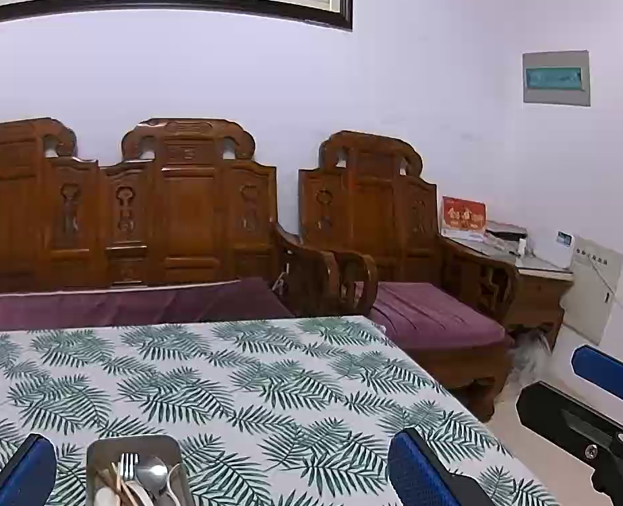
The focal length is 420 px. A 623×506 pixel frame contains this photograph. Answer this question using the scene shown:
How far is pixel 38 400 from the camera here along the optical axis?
56.1cm

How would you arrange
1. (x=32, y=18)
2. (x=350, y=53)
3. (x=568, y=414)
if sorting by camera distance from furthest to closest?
(x=350, y=53) → (x=32, y=18) → (x=568, y=414)

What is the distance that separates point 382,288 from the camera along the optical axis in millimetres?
1718

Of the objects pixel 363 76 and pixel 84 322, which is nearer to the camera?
pixel 84 322

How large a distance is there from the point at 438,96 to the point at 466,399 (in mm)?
1417

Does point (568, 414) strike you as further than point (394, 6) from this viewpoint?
No

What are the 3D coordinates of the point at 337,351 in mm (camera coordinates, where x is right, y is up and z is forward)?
(61, -217, 911)

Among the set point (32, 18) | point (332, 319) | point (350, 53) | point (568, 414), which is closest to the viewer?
point (568, 414)

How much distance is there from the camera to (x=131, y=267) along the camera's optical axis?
1.464 meters

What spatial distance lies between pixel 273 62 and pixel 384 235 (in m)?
0.892

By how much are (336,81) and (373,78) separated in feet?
0.616

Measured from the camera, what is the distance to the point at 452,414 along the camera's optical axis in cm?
71.4

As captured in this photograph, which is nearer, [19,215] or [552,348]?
[19,215]

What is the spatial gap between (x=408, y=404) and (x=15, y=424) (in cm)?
69.9

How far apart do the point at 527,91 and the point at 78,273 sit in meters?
2.433

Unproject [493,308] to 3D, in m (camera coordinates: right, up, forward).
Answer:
(0.755, -0.197, 1.576)

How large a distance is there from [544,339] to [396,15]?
170.3 cm

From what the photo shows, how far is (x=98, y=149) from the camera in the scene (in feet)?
4.734

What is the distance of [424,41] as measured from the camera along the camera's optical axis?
6.078 feet

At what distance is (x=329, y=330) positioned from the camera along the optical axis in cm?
101.4

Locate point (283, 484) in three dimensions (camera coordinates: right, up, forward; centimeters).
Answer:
(-2.7, -30.8, 49.6)

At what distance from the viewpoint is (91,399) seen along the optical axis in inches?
23.64

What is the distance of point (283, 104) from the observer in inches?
66.18
